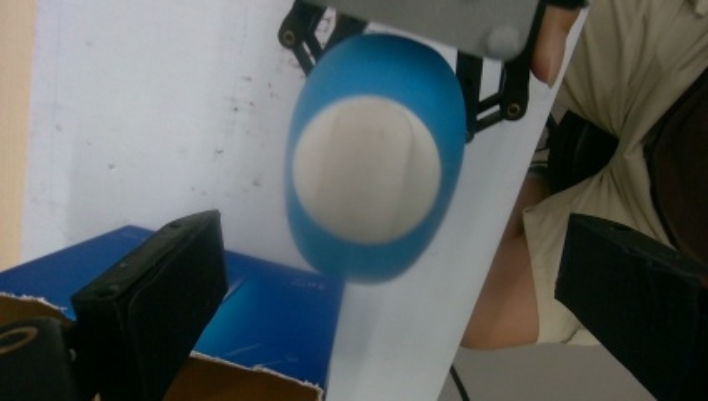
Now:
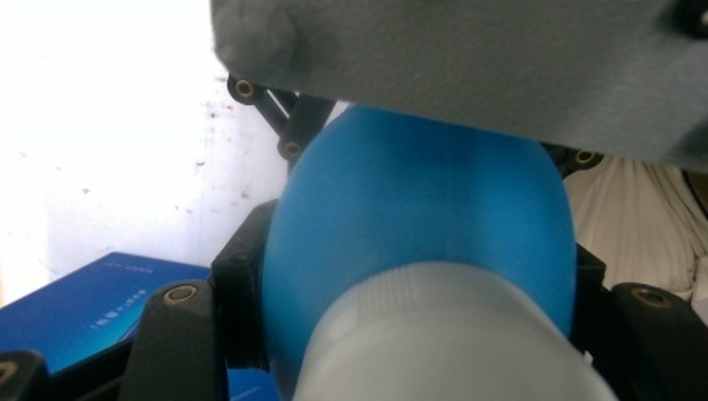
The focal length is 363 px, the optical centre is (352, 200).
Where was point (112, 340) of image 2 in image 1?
hidden
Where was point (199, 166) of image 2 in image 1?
[218, 153]
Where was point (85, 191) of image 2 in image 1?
[109, 166]
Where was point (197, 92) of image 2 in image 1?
[223, 86]
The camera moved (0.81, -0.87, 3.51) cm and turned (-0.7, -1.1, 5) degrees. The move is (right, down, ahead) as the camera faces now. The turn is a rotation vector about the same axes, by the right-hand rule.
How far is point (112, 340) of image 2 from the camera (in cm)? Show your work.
In image 1: hidden, so can't triangulate
Depth: about 23.8 cm
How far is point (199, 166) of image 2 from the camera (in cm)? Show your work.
In image 1: (218, 153)
Lens distortion: small
With the camera's turn undone = (218, 153) rotated by (0.7, 1.1, -5) degrees = (222, 160)
Shift in x = 222 - 199 = 23 px
Pixels from centre = 222 - 352 = -130 px
Depth = (focal length * move right - pixels from centre * move ahead) / shift = (363 * 0.81 - (-130) * 3.51) / 23 = (294.03 - (-456.3)) / 23 = 750.33 / 23 = 32.6 cm
